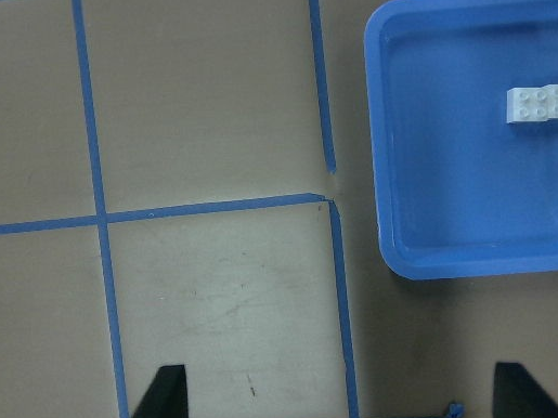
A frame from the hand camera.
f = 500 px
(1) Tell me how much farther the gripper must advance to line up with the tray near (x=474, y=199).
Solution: ~34.6 centimeters
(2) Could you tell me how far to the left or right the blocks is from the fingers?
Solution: 21.3 centimeters to the right
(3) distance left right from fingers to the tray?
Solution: 15.4 centimeters to the right
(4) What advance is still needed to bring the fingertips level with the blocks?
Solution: ~33.0 centimeters
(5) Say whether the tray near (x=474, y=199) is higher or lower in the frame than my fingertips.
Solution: higher
